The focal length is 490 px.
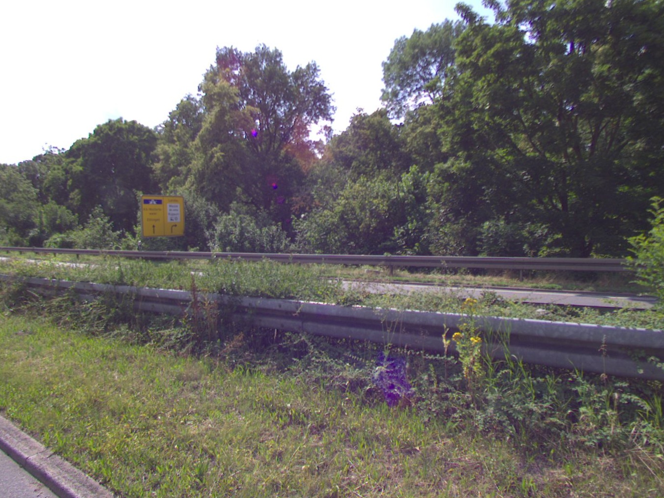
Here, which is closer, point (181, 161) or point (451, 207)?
point (451, 207)

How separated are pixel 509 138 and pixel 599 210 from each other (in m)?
3.53

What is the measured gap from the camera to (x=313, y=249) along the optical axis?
22219 mm

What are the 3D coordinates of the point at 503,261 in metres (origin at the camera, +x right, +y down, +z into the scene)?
(4.80, 0.33, 14.32)

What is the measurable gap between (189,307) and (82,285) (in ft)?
8.29

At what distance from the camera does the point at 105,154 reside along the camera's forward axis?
205 feet

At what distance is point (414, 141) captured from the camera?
41.4 metres

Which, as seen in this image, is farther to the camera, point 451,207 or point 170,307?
point 451,207

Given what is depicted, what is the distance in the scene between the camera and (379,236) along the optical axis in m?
21.6

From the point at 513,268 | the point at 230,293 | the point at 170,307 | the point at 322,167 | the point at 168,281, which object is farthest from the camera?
the point at 322,167

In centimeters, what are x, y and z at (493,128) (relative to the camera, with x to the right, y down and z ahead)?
(492, -362, 1546)

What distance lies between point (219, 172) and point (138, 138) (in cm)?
3567

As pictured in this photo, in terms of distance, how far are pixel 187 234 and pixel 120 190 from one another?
5240 centimetres

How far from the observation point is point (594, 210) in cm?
1573

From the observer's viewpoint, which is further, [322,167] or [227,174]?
[322,167]

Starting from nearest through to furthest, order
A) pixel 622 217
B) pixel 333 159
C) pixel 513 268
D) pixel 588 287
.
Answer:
pixel 588 287
pixel 513 268
pixel 622 217
pixel 333 159

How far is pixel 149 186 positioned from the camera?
6862cm

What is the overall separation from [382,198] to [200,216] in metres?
12.6

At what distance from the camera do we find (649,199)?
1573cm

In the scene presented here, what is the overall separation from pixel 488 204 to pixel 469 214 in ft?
3.06

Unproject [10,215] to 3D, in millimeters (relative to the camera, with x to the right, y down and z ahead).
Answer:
(-33367, -3335, 48284)

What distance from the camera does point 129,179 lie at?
6140 centimetres

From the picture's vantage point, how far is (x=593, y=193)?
15426 mm
